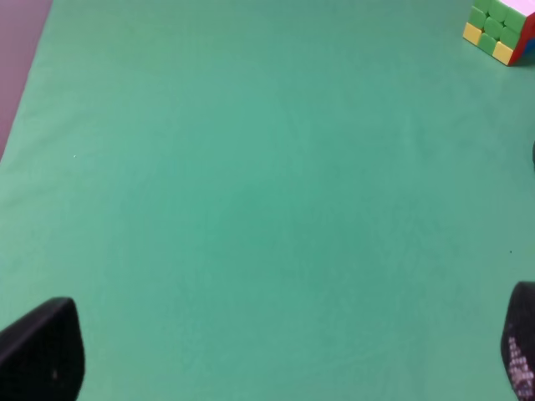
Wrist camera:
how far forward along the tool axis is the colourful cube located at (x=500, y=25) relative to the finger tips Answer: 373 mm.
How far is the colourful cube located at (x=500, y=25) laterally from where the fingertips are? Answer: Right by 200 mm.
